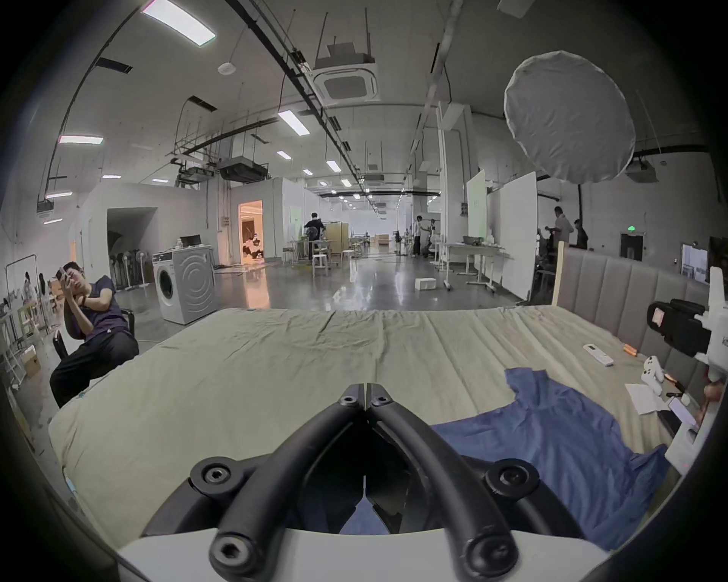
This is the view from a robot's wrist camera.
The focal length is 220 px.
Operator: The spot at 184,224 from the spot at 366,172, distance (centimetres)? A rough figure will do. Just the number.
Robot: 679
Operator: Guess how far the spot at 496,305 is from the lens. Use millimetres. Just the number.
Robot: 2461
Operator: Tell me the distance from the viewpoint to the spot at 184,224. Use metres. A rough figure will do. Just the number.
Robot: 5.18
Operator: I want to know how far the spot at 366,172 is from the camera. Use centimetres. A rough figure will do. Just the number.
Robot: 749
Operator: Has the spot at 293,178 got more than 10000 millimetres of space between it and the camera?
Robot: No
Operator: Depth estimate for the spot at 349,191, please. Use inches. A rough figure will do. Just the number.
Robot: 281
